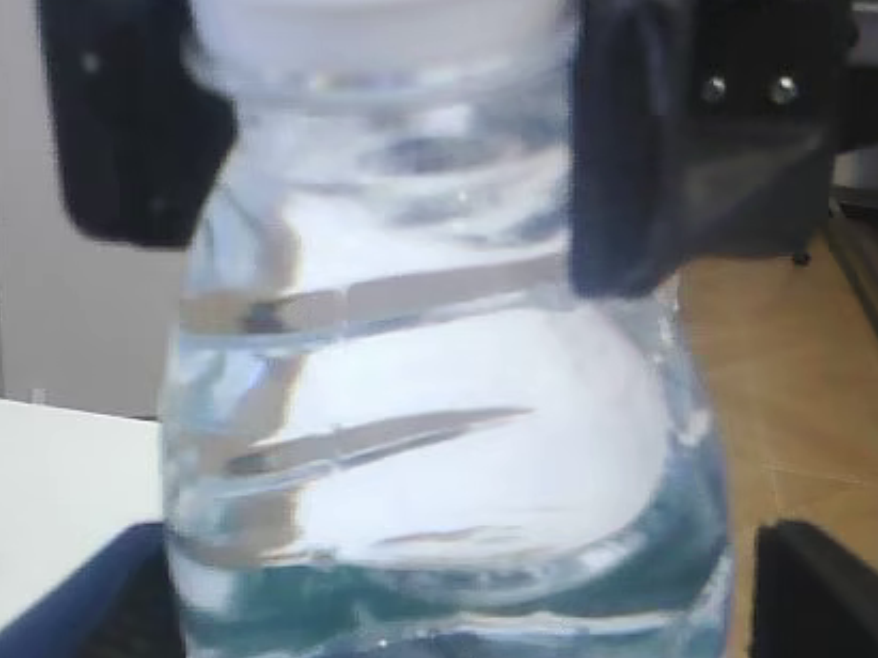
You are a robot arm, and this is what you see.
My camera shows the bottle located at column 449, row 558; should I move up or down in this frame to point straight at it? up
